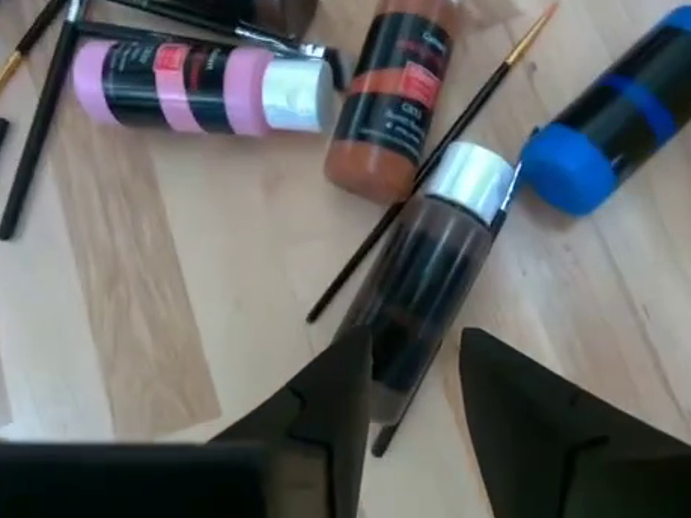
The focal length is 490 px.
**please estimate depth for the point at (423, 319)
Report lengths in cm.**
16 cm

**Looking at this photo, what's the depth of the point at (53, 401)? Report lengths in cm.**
21 cm

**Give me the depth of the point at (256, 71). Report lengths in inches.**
7 in

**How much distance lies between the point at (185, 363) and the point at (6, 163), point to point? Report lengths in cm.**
13 cm

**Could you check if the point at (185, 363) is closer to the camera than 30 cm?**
yes

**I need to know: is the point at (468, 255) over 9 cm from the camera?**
yes

